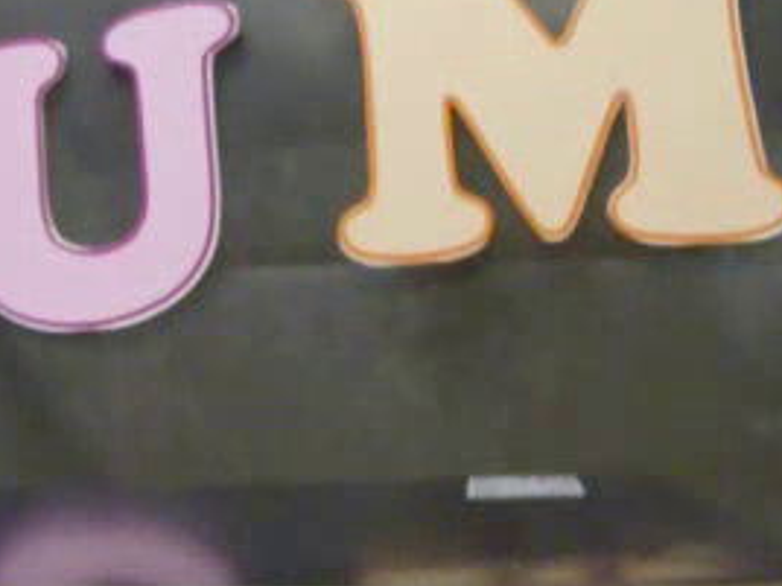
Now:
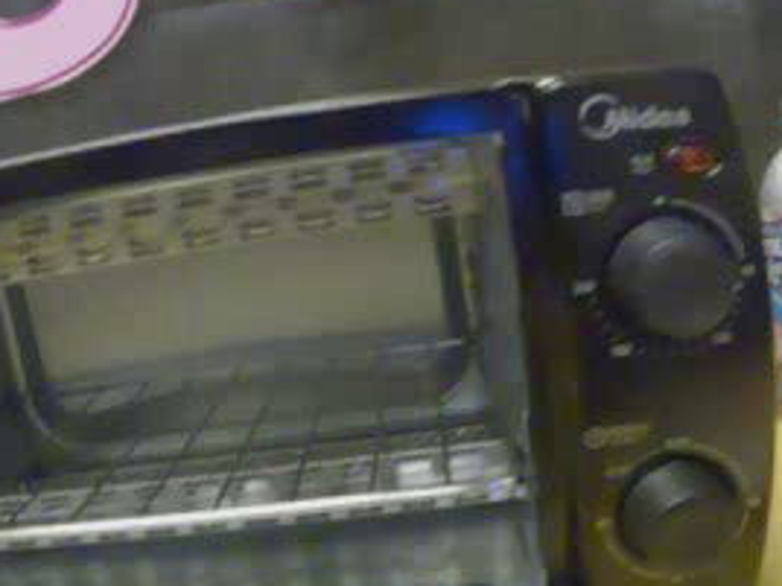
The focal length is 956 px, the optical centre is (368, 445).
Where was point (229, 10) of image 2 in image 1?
[307, 275]
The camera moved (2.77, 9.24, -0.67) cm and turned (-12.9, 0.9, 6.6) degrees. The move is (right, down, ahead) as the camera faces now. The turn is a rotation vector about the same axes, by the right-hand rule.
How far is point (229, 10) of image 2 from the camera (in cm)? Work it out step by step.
Match in image 1: (307, 275)
Lens distortion: too large to triangulate
Depth: about 67.1 cm
